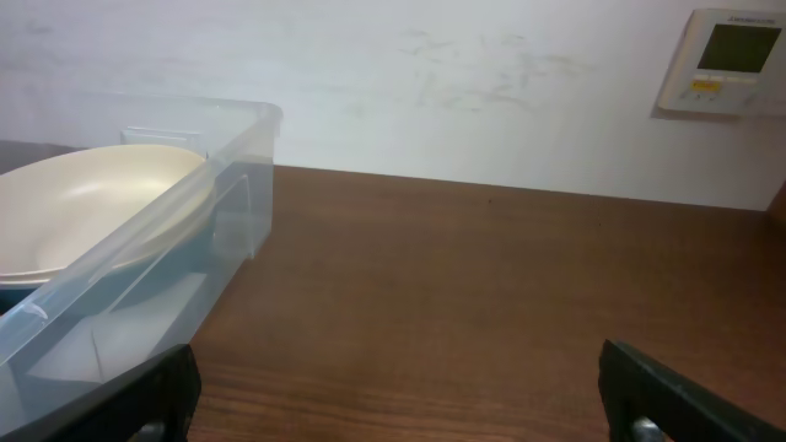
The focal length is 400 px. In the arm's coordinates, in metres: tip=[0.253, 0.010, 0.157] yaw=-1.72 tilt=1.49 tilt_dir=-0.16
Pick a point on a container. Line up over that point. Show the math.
Container: pixel (186, 233)
Going straight down, the gripper lands: below the picture
Gap right in the picture ≈ -0.135 m
Gap up in the picture ≈ 0.167 m
Picture right, in the arm's axes = (cos(yaw), sin(yaw)) = (cos(-1.72), sin(-1.72)) = (-0.149, -0.989)
Picture up, in the arm's axes = (-sin(yaw), cos(yaw)) = (0.989, -0.149)
Move = gap right · picture right + gap up · picture up = -0.135 · (-0.149, -0.989) + 0.167 · (0.989, -0.149) = (0.185, 0.109) m
Goal = tip + move = (0.253, 0.010) + (0.185, 0.109) = (0.438, 0.119) m
Length of the move = √(0.185² + 0.109²) = 0.215 m
Lined up already (within 0.02 m)? 0.215 ≥ 0.02, so no
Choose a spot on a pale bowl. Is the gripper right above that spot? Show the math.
Pale bowl: pixel (86, 203)
Going straight down, the gripper lands: below the picture
Gap right in the picture ≈ -0.298 m
Gap up in the picture ≈ 0.289 m
Picture right, in the arm's axes = (cos(yaw), sin(yaw)) = (cos(-1.72), sin(-1.72)) = (-0.149, -0.989)
Picture up, in the arm's axes = (-sin(yaw), cos(yaw)) = (0.989, -0.149)
Move = gap right · picture right + gap up · picture up = -0.298 · (-0.149, -0.989) + 0.289 · (0.989, -0.149) = (0.330, 0.252) m
Goal = tip + move = (0.253, 0.010) + (0.330, 0.252) = (0.583, 0.262) m
Length of the move = √(0.330² + 0.252²) = 0.415 m
Lined up (within 0.02 m)? 0.415 ≥ 0.02, so no
